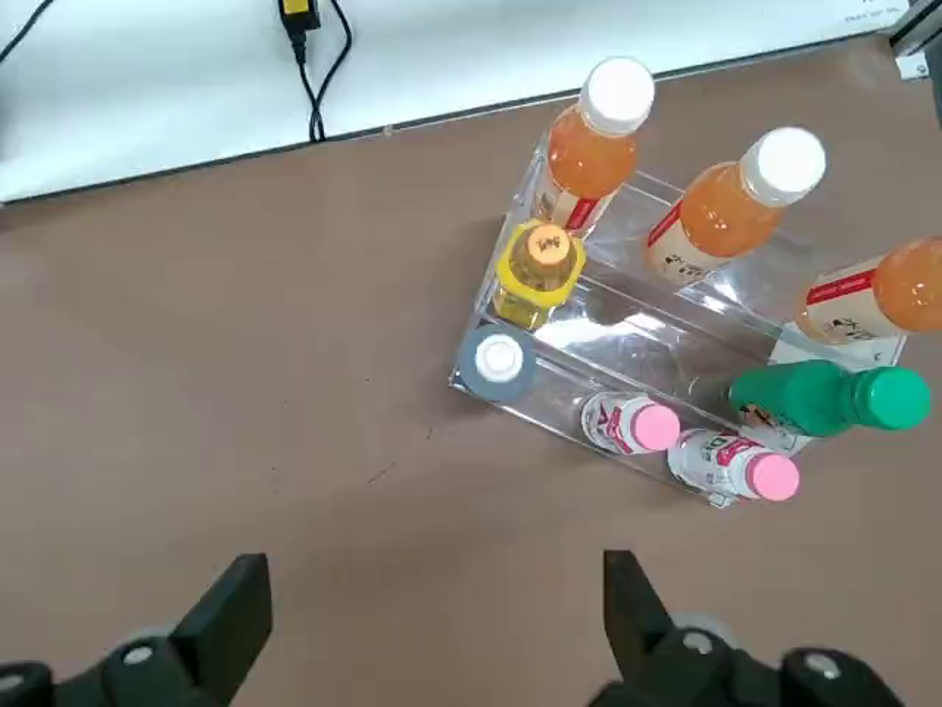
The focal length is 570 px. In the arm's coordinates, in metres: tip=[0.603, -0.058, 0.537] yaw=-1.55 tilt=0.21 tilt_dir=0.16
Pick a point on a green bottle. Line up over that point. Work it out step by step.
Green bottle: at (813, 398)
Where the gripper would land: (481, 442)
Error right in the image ≈ 0.272 m
Error up in the image ≈ 0.045 m
Image right, in the arm's axes = (cos(yaw), sin(yaw)) = (cos(-1.55), sin(-1.55)) = (0.021, -1.000)
Image up, in the arm's axes = (-sin(yaw), cos(yaw)) = (1.000, 0.021)
Move = error right × image right + error up × image up = 0.272 × (0.021, -1.000) + 0.045 × (1.000, 0.021) = (0.051, -0.271) m
Goal = tip + move = (0.603, -0.058) + (0.051, -0.271) = (0.654, -0.329) m
Distance to move = √(0.051² + (-0.271)²) = 0.276 m
Lined up already (within 0.02 m)? 0.276 ≥ 0.02, so no
